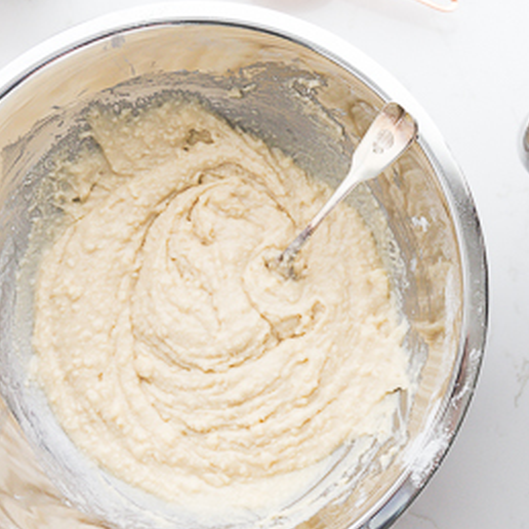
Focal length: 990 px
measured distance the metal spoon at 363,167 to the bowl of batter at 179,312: 4.7 in
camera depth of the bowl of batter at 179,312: 18.2 in
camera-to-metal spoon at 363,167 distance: 16.5 in
